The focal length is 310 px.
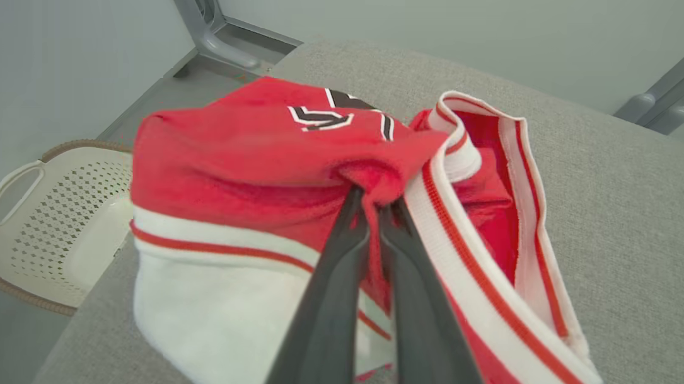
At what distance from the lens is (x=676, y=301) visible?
0.649 ft

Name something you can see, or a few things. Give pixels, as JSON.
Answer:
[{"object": "garment", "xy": [226, 164]}]

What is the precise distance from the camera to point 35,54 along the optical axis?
434 mm

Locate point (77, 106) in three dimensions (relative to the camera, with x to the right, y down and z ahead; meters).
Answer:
(-0.442, -0.143, 0.522)

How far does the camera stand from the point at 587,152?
261 mm

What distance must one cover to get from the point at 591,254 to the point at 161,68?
0.765 metres

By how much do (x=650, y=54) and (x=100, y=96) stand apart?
92.8 cm

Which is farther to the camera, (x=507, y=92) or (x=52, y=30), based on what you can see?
(x=52, y=30)

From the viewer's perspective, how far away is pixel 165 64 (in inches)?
25.37

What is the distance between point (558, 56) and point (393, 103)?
1.382 feet

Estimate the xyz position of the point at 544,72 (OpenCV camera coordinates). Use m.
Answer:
(0.376, -0.223, 0.529)

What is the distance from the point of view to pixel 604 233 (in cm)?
22.2

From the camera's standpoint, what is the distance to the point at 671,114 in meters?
0.479

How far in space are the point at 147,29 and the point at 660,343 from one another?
807mm

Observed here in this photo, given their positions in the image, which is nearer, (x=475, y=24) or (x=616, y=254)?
(x=616, y=254)

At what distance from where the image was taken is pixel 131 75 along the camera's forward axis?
585mm

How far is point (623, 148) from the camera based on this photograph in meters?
0.267

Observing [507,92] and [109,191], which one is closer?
[507,92]
